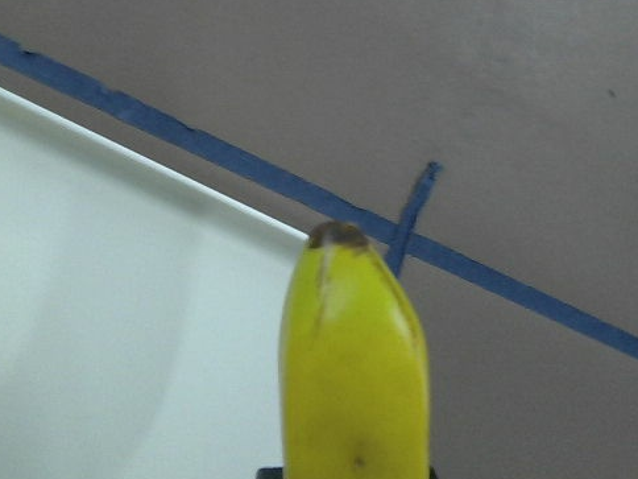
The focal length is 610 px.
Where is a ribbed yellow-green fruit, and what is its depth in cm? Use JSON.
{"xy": [353, 370], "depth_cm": 12.2}
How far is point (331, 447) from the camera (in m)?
0.12
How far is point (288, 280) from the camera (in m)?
0.25
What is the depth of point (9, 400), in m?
0.22
